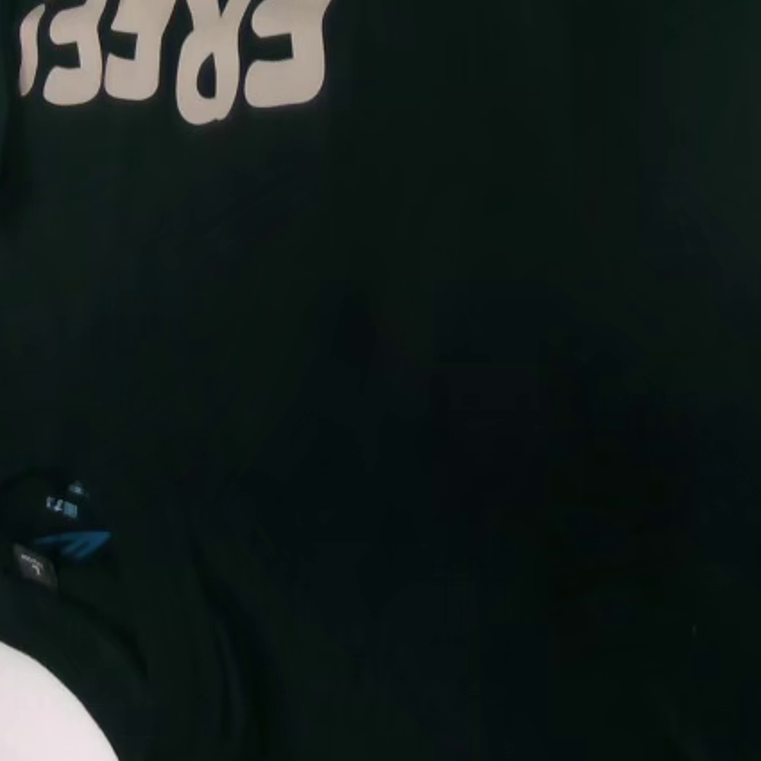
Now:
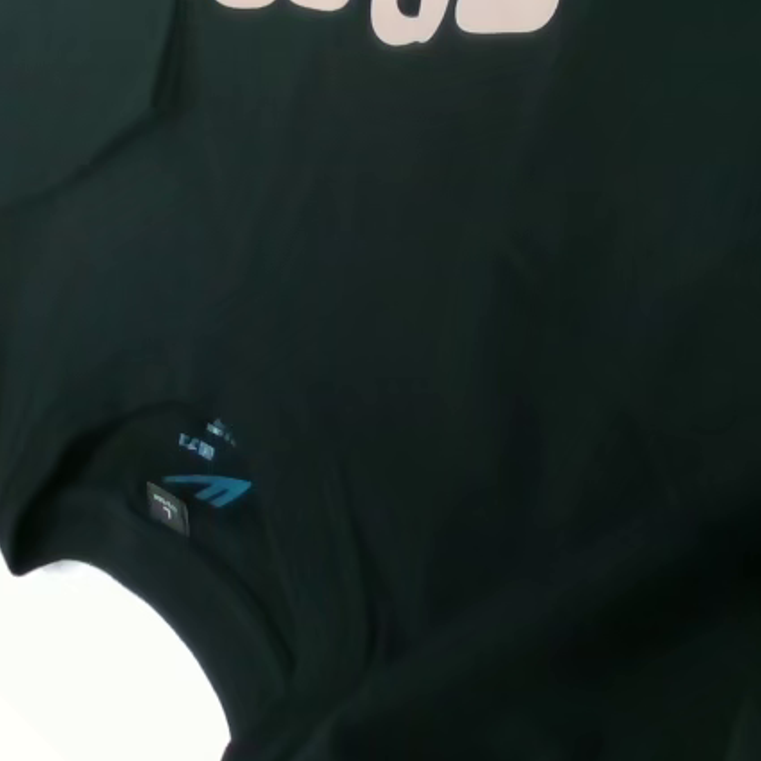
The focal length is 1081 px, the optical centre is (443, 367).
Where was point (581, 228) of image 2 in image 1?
[359, 264]
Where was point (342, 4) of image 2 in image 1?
[152, 93]
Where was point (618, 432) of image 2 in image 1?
[403, 435]
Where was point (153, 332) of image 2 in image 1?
[14, 407]
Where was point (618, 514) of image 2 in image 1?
[409, 506]
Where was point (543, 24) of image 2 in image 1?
[316, 93]
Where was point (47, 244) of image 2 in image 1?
out of view
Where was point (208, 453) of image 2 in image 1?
[73, 512]
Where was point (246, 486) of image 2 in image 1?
[105, 536]
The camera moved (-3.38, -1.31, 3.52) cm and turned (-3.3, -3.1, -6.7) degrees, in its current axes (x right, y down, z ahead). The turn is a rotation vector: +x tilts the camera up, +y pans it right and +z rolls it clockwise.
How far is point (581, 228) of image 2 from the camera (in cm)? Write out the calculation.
Match in image 1: (359, 264)
Lens distortion: small
Corrected for the turn = (359, 264) rotated by (3.3, 3.1, 6.7) degrees = (433, 195)
Parallax in x = 433 - 581 = -148 px
Pixels from centre = 433 - 443 = -10 px
Depth = (focal length * move right - pixels from centre * move ahead) / parallax = (1081 * (-3.38) - (-10) * 3.52) / (-148) = (-3653.78 - (-35.2)) / (-148) = -3618.58 / (-148) = 24.4 cm
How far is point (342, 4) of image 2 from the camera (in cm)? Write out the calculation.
Match in image 1: (152, 93)
Lens distortion: small
Corrected for the turn = (152, 93) rotated by (3.3, 3.1, 6.7) degrees = (247, 1)
Parallax in x = 247 - 342 = -95 px
Pixels from centre = 247 - 443 = -196 px
Depth = (focal length * move right - pixels from centre * move ahead) / parallax = (1081 * (-3.38) - (-196) * 3.52) / (-95) = (-3653.78 - (-689.92)) / (-95) = -2963.86 / (-95) = 31.2 cm
